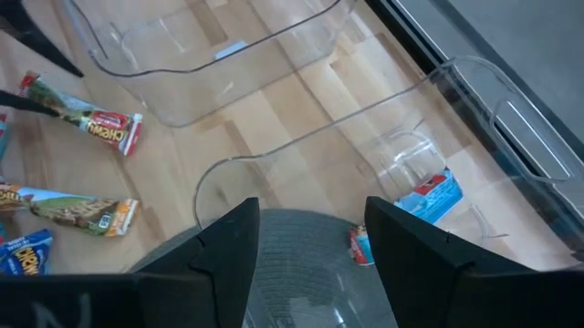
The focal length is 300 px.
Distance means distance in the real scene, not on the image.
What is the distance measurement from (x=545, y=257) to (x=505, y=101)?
0.175 m

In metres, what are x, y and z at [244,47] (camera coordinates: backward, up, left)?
(-0.352, 0.136, 0.055)

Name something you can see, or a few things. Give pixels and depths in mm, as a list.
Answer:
- blue bar (431, 195): 275 mm

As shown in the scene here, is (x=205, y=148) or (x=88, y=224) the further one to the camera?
(x=205, y=148)

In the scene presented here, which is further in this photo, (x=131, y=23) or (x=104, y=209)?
(x=131, y=23)

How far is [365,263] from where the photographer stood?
272mm

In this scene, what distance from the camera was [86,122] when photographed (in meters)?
0.286

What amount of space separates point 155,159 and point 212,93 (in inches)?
3.70

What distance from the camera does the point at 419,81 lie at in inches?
13.90

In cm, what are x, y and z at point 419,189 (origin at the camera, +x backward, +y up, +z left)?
(-28.6, -2.6, -12.4)

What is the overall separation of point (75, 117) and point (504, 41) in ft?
1.762

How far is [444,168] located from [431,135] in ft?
0.169

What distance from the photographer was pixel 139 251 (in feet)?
0.886

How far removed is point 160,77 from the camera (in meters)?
0.332

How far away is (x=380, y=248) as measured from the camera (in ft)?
0.299

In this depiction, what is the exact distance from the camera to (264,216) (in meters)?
0.288

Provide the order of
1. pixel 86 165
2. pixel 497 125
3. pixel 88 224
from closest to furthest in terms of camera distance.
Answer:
pixel 88 224, pixel 86 165, pixel 497 125

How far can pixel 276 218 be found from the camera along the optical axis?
288 mm
